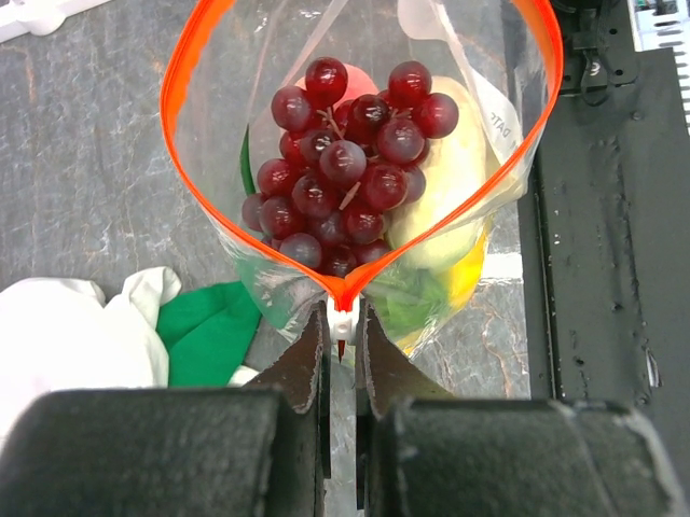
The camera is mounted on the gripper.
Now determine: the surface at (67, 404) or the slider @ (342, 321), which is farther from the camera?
slider @ (342, 321)
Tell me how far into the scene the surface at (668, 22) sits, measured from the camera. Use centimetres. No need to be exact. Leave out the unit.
36
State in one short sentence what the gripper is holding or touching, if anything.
The gripper is holding the rim of a clear plastic bag.
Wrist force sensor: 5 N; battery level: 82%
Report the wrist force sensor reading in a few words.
5 N
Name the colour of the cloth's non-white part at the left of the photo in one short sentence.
That part of the cloth is green.
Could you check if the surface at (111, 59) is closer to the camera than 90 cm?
yes
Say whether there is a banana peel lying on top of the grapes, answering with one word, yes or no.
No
